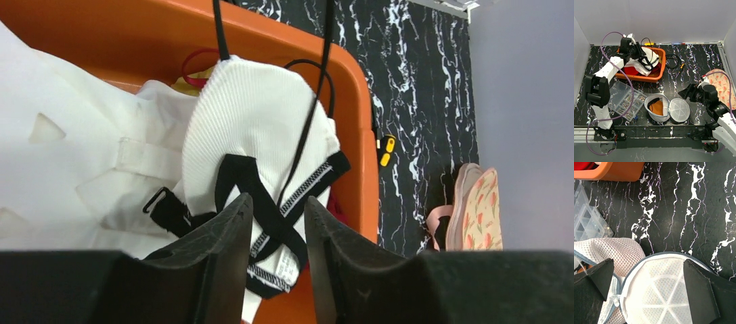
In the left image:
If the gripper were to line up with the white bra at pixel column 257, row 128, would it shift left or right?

Hmm, left.

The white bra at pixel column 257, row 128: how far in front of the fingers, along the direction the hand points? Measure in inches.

1.9 inches or so.

